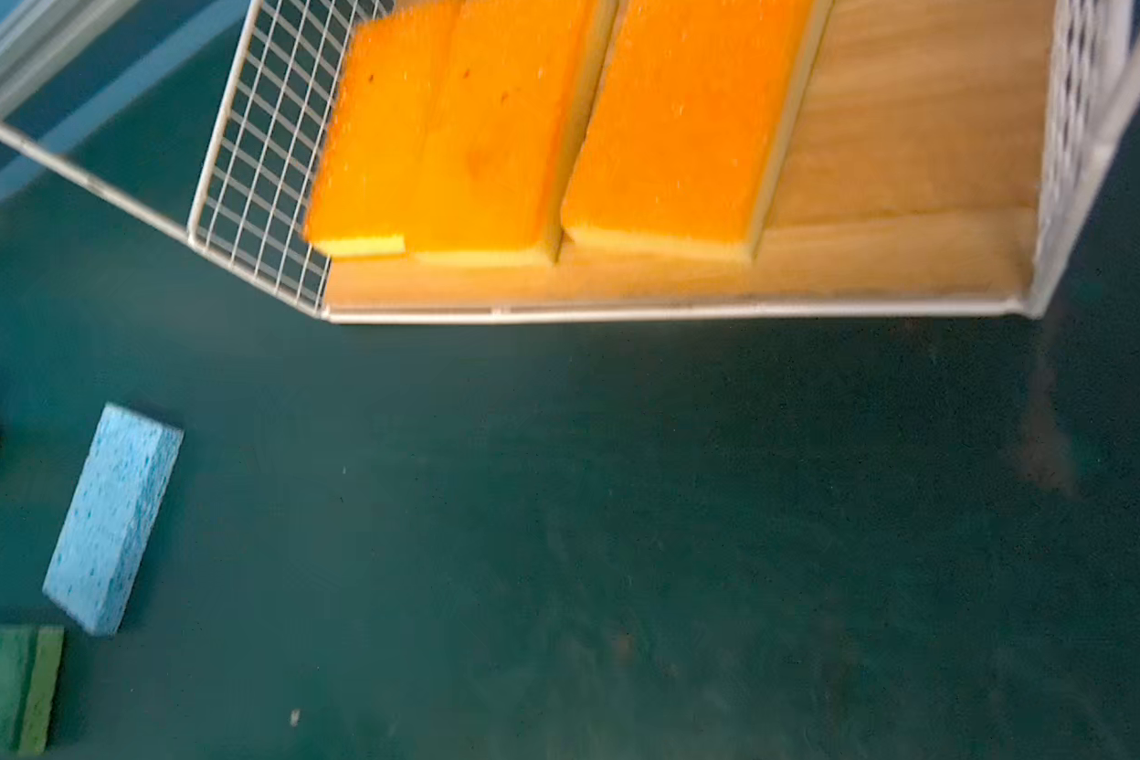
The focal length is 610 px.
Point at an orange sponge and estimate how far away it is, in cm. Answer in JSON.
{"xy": [727, 9], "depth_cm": 21.9}
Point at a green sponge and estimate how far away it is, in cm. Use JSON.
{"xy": [2, 664], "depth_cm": 39.7}
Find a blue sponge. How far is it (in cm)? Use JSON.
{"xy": [130, 462], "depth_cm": 38.3}
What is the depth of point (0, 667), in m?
0.397
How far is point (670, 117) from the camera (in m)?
0.221
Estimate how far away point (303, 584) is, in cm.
30.6
